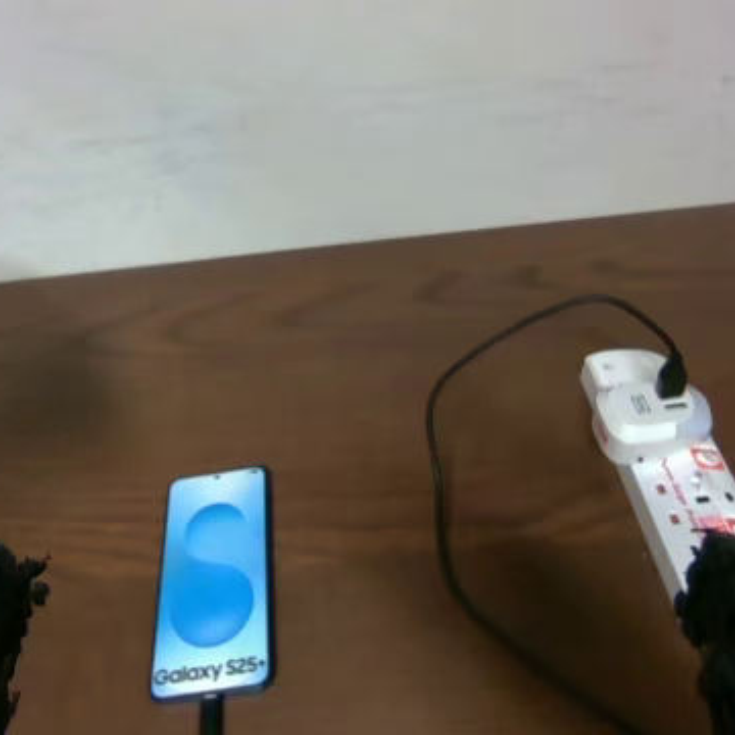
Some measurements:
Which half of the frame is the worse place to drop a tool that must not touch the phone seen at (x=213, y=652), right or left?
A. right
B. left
B. left
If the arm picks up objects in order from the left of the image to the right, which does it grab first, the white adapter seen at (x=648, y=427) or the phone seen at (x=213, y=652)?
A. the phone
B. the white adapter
A. the phone
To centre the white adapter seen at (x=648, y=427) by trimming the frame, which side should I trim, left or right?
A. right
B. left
B. left
